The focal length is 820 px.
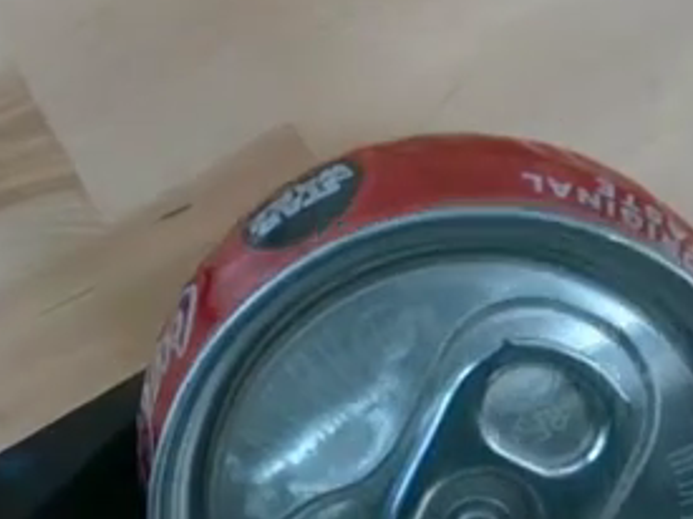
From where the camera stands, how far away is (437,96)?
18.9cm

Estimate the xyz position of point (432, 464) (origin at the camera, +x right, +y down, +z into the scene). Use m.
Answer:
(0.007, 0.017, 0.067)

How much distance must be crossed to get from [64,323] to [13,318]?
1.2 centimetres

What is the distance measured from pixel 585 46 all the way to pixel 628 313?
13.7 centimetres

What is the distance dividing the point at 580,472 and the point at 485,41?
140 millimetres

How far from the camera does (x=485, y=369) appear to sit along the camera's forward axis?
0.07 m

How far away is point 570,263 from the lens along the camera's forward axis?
0.222 ft

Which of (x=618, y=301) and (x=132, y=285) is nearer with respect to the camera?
(x=618, y=301)

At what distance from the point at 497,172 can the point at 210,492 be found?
38 mm

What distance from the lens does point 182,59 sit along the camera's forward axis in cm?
18.6

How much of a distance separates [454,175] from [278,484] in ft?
0.10

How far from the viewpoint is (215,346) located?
70mm

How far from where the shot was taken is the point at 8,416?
0.630 feet

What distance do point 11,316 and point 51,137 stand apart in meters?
0.04

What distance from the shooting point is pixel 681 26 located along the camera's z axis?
0.622 feet

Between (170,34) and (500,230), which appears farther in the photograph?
(170,34)

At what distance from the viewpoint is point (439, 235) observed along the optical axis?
68 mm

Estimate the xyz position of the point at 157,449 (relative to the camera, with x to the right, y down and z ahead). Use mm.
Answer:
(-16, 16, 71)

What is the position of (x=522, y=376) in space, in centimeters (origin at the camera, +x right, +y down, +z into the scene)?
(1.5, 1.0, 6.8)

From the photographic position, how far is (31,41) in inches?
7.26

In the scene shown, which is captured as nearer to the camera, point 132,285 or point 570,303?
point 570,303
